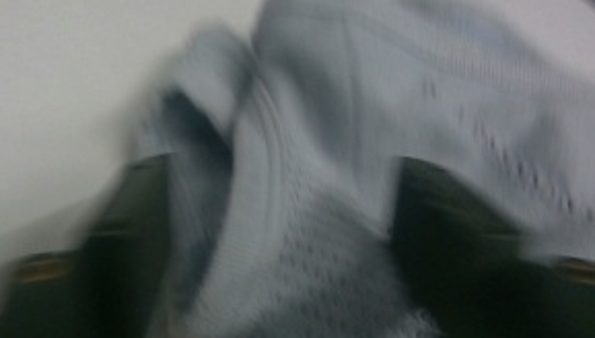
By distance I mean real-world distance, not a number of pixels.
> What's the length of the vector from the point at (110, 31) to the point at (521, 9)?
Estimated: 27 cm.
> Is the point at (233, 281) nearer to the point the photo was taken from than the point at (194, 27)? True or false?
True
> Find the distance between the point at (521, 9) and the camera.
It's 32 cm away.
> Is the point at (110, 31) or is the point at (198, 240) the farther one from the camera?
The point at (110, 31), I'd say.
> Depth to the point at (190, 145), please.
Its depth is about 12 cm.
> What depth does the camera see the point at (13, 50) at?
It's 14 cm away.
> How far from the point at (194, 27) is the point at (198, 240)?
It comes to 10 cm.
